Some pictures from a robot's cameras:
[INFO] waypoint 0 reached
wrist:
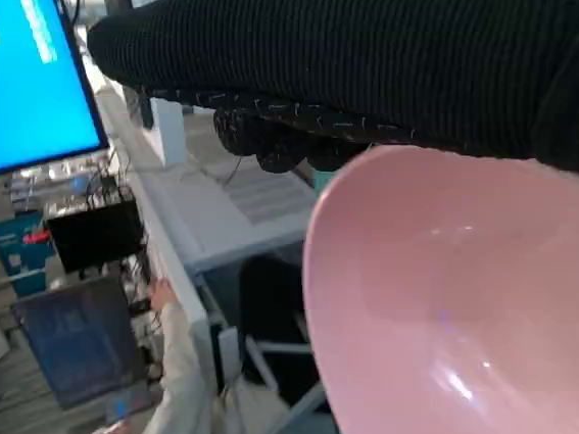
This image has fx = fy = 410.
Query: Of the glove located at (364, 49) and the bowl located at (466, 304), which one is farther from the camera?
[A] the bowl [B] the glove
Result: A
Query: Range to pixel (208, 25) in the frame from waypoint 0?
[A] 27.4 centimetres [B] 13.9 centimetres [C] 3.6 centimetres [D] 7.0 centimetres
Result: D
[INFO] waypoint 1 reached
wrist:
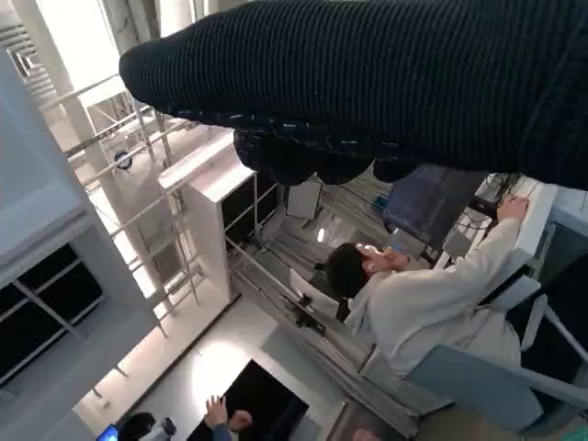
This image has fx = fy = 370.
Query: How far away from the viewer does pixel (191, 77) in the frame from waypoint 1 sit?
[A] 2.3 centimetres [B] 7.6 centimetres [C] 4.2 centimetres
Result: B
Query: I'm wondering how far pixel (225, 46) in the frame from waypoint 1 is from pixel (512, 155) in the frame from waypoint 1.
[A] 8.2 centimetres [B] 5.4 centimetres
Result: B
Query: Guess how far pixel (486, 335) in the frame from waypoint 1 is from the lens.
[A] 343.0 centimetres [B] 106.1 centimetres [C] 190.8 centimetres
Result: B
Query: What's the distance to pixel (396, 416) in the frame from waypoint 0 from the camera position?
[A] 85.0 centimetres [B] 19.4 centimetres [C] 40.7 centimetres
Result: B
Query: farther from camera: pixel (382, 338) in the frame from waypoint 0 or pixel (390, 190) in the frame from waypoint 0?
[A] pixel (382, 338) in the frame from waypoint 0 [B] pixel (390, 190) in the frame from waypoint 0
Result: A
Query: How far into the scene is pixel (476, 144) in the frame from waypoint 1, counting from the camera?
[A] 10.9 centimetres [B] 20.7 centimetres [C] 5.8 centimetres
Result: C
